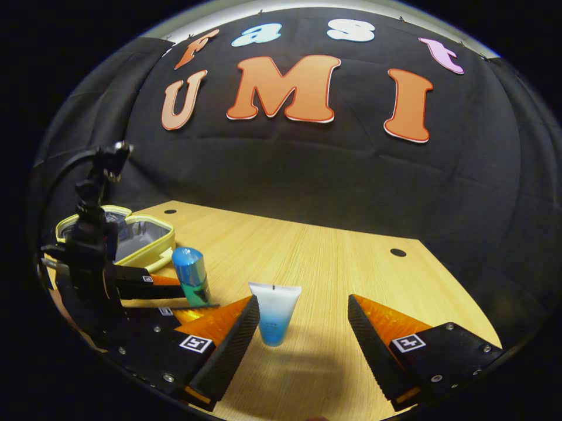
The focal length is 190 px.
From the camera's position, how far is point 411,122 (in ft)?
1.381

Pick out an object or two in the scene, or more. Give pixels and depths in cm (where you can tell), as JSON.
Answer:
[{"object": "white-and-blue squeeze tube", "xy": [274, 313]}, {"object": "open yellow-rimmed suitcase", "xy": [144, 237], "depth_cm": 42.8}, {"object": "table", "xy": [335, 257], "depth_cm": 46.5}]

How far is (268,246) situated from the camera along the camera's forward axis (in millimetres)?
504

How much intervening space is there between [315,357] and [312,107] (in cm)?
65.1

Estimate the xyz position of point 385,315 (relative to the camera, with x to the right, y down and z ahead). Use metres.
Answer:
(0.065, 0.074, 0.091)

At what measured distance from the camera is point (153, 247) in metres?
0.308

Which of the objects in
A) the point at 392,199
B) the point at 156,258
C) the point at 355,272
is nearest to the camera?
the point at 156,258

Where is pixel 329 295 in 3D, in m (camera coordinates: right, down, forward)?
(0.090, 0.180, 0.321)

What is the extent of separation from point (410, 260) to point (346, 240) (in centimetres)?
21.6

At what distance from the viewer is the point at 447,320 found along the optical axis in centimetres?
20.5

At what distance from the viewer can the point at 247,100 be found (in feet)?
1.764

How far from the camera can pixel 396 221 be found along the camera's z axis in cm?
57.1

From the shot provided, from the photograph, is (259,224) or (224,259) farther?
(259,224)

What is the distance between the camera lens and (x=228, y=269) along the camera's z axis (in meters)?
0.383

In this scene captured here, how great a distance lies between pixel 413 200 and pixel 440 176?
0.456ft

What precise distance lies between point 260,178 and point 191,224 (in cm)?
29.0

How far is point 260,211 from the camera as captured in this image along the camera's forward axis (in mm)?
702

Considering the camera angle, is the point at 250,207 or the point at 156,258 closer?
the point at 156,258
